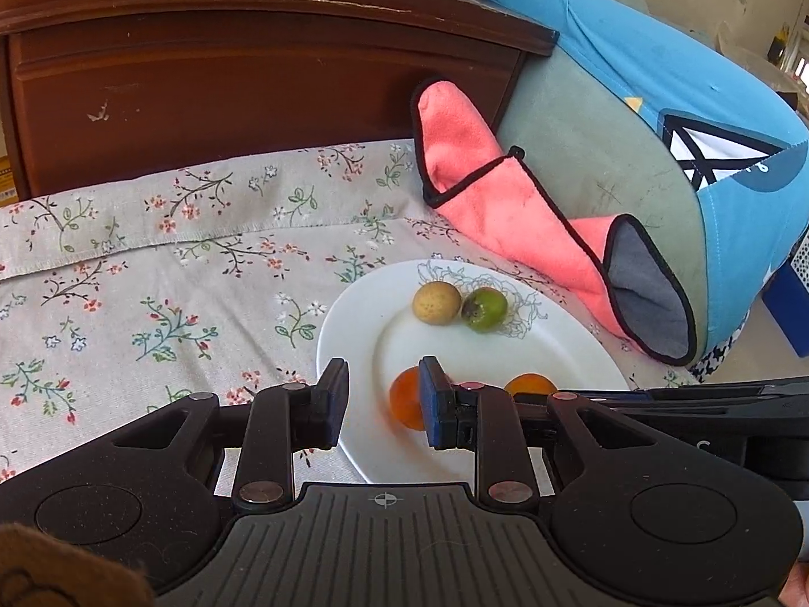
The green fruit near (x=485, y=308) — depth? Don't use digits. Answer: Ten inches
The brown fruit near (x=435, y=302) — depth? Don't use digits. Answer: Ten inches
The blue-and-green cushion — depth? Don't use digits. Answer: Twelve inches
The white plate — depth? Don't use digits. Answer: Eleven inches
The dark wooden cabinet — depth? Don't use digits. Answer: Ten inches
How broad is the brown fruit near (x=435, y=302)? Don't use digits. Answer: One inch
